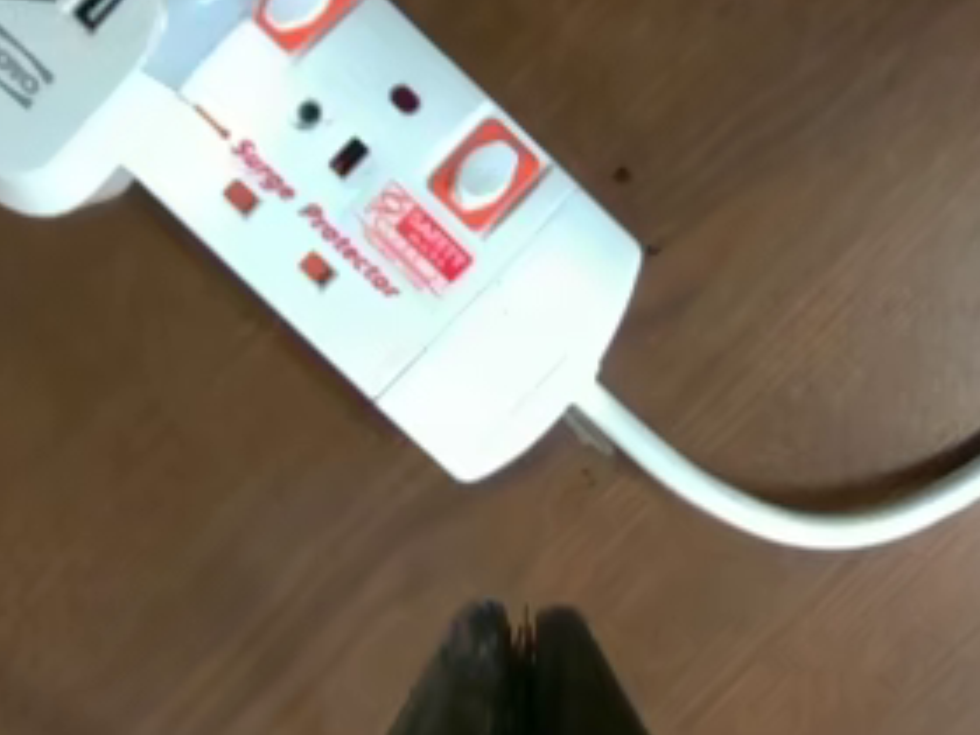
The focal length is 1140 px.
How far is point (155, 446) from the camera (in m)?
0.28
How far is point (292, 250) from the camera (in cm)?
24.7
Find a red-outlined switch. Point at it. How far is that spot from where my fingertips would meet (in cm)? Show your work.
Where the fingertips would meet: at (526, 659), depth: about 9.5 cm
Red-outlined switch: at (481, 180), depth: about 24.6 cm
Ahead = object depth - fingertip depth = 24.6 - 9.5 = 15.1 cm
Right of the fingertips: about -1.0 cm
Down from the fingertips: about -4.8 cm
Total distance = sqrt(ahead^2 + right^2 + down^2) = sqrt(15.1^2 + (-1.0)^2 + (-4.8)^2) = 15.9 cm
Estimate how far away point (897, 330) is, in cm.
27.6
